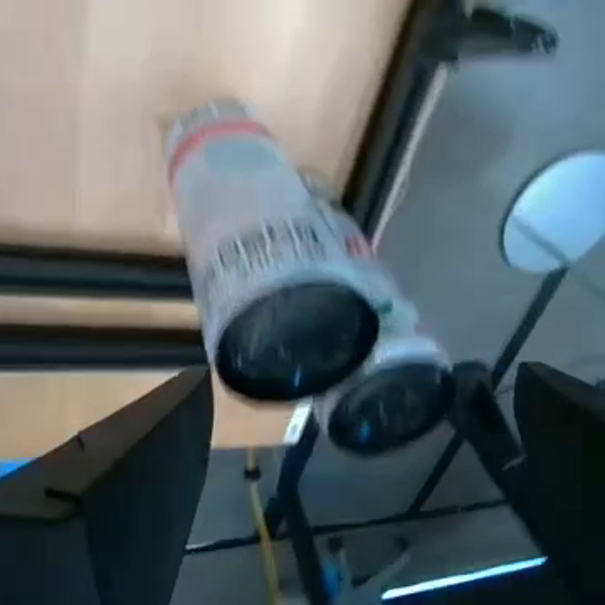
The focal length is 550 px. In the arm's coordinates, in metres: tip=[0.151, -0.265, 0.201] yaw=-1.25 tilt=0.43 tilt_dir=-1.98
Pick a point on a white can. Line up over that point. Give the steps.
White can: pixel (281, 293)
Spot straight below the gripper: (191, 97)
Gap right in the image ≈ 0.001 m
Gap up in the image ≈ -0.016 m
Image right, in the arm's axes = (cos(yaw), sin(yaw)) = (cos(-1.25), sin(-1.25)) = (0.315, -0.949)
Image up, in the arm's axes = (-sin(yaw), cos(yaw)) = (0.949, 0.315)
Move = gap right × image right + gap up × image up = 0.001 × (0.315, -0.949) + (-0.016) × (0.949, 0.315) = (-0.015, -0.006) m
Goal = tip + move = (0.151, -0.265) + (-0.015, -0.006) = (0.136, -0.271) m
Distance to move = √((-0.015)² + (-0.006)²) = 0.016 m
Lined up already (within 0.02 m)? 0.016 < 0.02, so yes
